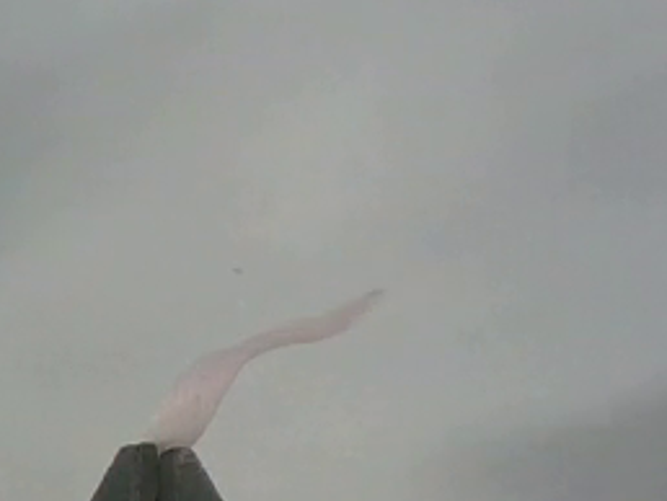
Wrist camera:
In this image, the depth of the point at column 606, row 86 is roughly 0.346 m.
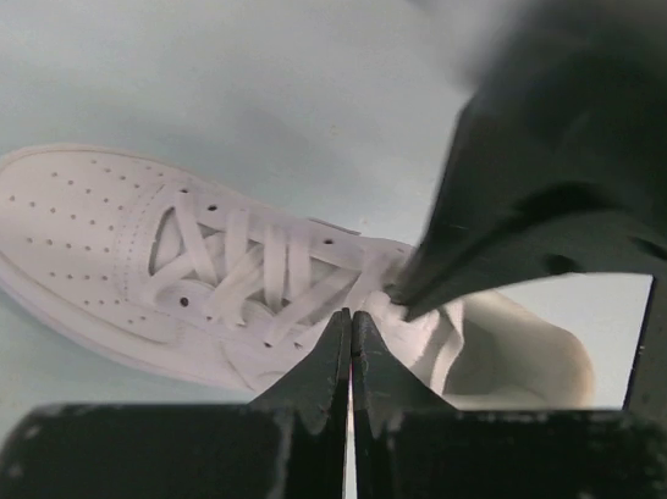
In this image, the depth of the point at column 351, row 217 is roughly 0.297 m.
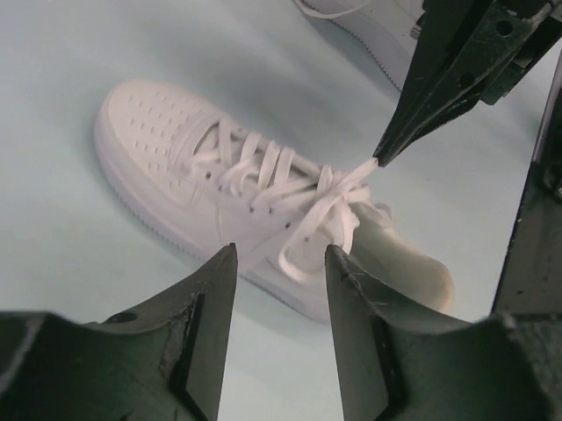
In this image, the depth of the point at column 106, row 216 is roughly 0.264 m.
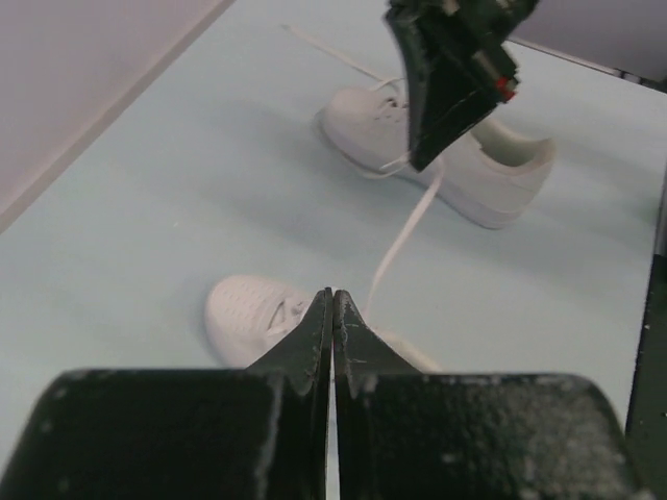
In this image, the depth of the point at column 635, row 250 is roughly 0.487 m.
